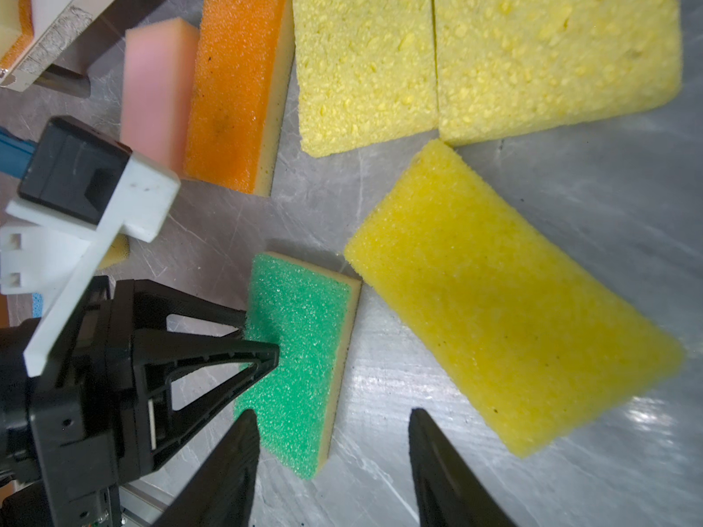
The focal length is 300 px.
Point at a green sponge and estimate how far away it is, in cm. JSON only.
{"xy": [303, 299], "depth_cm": 17.1}
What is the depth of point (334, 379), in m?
0.169
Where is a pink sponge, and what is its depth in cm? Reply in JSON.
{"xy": [160, 45], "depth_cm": 20.8}
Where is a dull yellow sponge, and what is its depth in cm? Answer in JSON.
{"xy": [364, 45], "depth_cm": 14.8}
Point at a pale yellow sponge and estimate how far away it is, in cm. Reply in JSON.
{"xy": [541, 344], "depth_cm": 11.3}
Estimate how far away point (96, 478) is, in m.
0.120
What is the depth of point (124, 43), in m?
0.289
